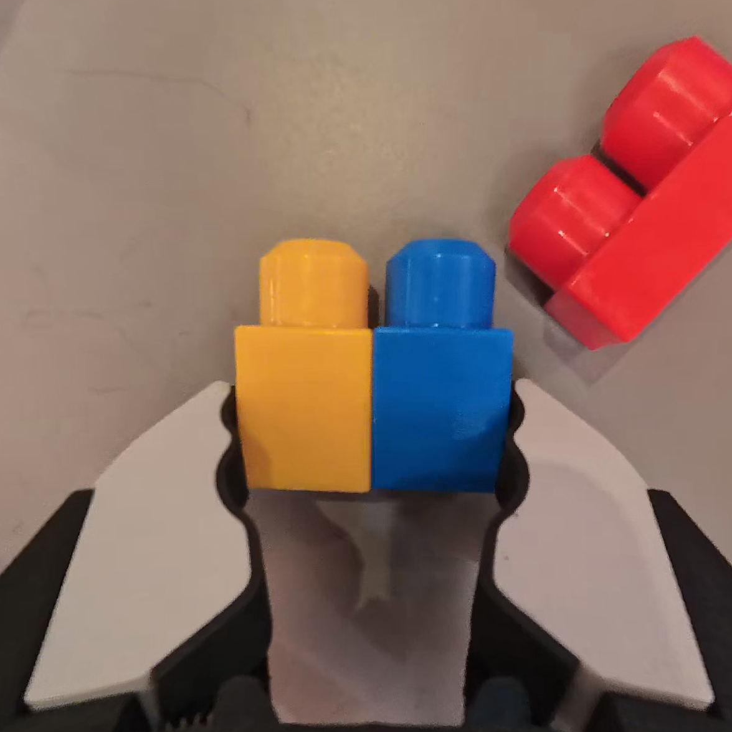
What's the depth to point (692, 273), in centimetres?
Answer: About 10.6 centimetres from the camera.
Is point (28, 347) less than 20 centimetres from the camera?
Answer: yep
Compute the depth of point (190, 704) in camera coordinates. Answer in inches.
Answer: Depth: 2.5 inches.
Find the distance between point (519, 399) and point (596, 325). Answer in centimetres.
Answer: ~2.4 centimetres
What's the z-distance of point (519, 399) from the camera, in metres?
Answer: Its depth is about 0.114 metres.
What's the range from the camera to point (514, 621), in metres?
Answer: About 0.064 metres from the camera.
